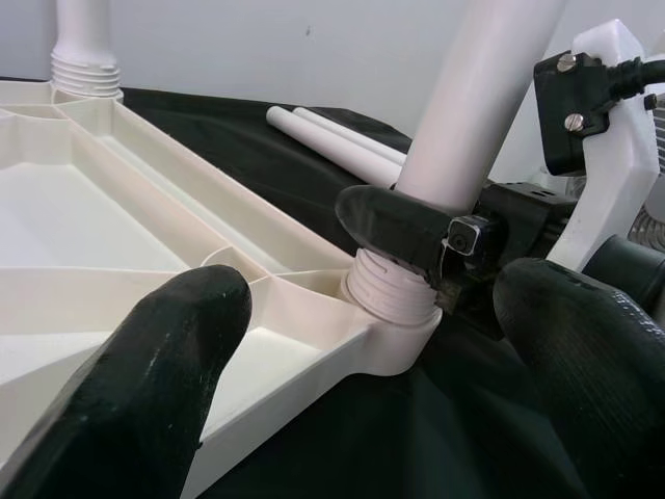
1. What is the distance between the camera and point <211, 143>?
Approx. 19.4 inches.
2. Tell me if point <224, 361> is beyond 5 inches from the camera. Reply YES or NO.
NO.
3. which is deeper point <271, 457> or point <225, 254>
Point <225, 254>.
4. Please report the distance between the lens and point <381, 239>.
Approx. 7.1 inches.
5. What's the range from the camera to point <291, 284>?
Approx. 8.4 inches.
6. Quick sanity check: point <617, 141> more than 9 inches out from the camera? Reply YES or NO.
NO.
7. How far apart are point <291, 284> and point <225, 254> in real space, point to point?
Approx. 1.8 inches.
8. Please give distance of point <271, 457> from point <617, 141>.
Approx. 6.5 inches.
